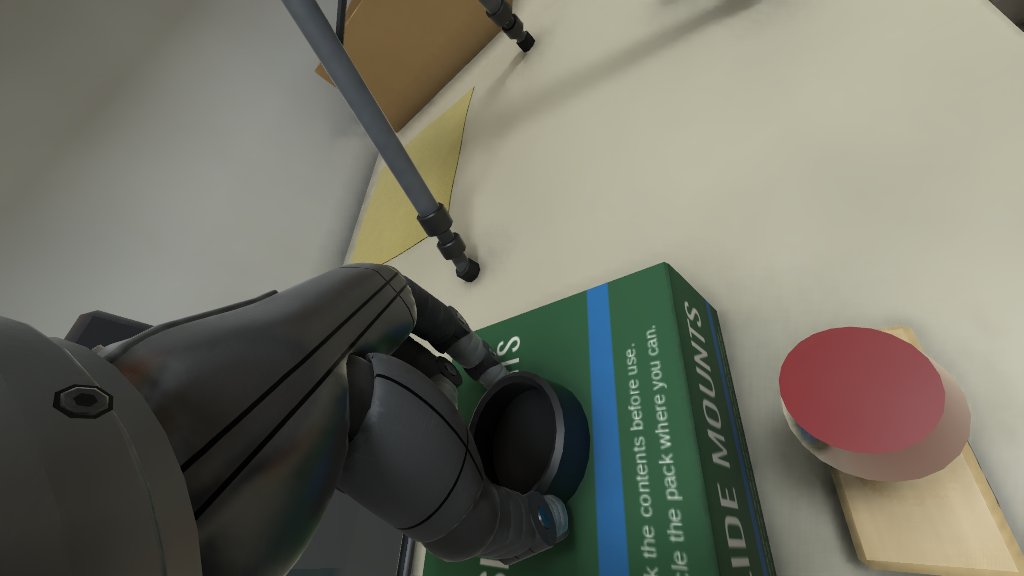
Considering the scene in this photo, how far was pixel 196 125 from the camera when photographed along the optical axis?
1.630 feet

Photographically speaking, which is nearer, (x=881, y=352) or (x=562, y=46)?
(x=881, y=352)

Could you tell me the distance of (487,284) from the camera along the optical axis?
12.07 inches

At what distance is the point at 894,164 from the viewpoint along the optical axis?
152mm

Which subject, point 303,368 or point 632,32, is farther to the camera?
point 632,32

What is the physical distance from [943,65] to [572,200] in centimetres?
17.6

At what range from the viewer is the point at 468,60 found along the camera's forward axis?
0.553 meters

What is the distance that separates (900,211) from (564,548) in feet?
0.548

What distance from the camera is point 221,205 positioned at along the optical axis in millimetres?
489

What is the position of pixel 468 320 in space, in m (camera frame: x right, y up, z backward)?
(-0.033, -0.025, -0.304)

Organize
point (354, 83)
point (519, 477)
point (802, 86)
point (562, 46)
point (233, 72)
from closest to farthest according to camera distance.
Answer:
point (519, 477) → point (802, 86) → point (354, 83) → point (562, 46) → point (233, 72)

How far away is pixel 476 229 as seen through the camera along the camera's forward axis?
0.353 meters

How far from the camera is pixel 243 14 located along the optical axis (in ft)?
1.946

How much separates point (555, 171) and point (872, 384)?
10.09 inches

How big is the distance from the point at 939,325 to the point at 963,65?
10.4 cm

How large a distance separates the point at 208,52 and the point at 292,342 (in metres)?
0.683

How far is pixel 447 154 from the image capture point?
18.42 inches

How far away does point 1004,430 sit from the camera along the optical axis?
0.109 meters

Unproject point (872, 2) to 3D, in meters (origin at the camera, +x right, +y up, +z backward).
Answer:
(0.166, 0.131, -0.185)

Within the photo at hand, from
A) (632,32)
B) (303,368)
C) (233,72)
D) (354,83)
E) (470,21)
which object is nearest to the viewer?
(303,368)

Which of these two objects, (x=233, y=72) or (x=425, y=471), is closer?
(x=425, y=471)

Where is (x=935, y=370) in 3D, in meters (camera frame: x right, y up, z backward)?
(0.073, -0.014, -0.069)

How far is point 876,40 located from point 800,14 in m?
0.048
